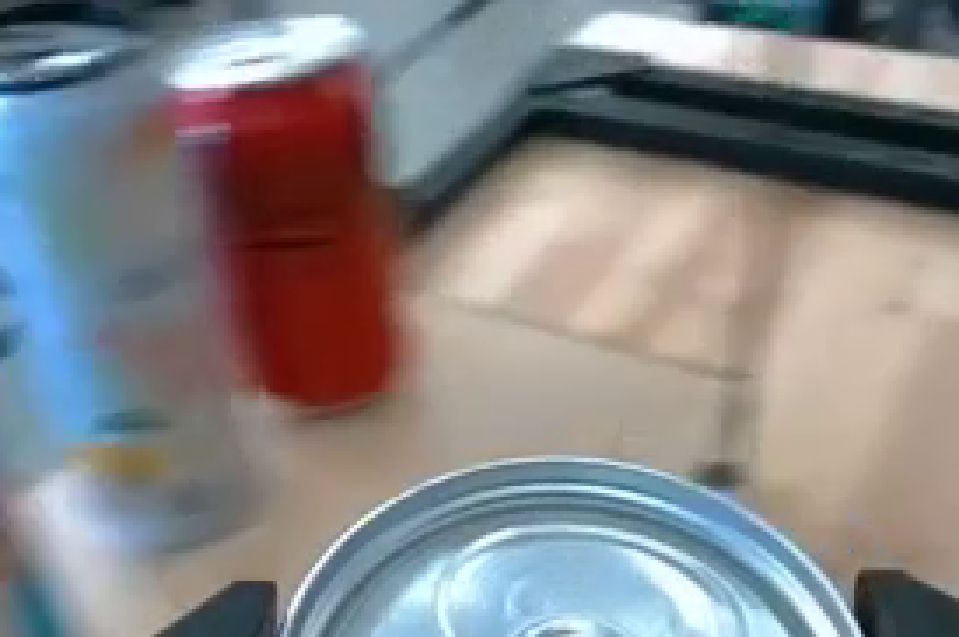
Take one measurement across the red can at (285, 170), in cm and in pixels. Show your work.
Physical span ≈ 12.6 cm
Opposite edges: (259, 22), (327, 408)
Span in pixels = √((327 - 259)² + (408 - 22)²) = 392 px
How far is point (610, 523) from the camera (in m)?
0.114
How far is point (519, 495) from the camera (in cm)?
11.7
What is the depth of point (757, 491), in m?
0.424
